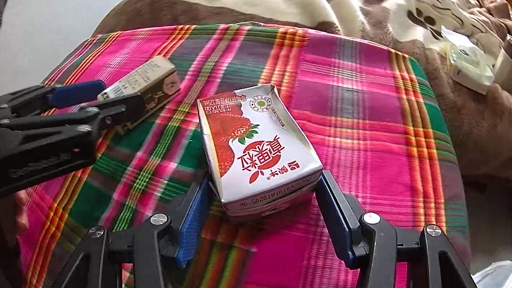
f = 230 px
Would a 4 inches gap between the fingers be too small for the strawberry milk carton @ <262, 158>? True or false?
Answer: false
In the image, should the plaid cloth @ <270, 281> move up or down to reach the strawberry milk carton @ <262, 158>?
Answer: up
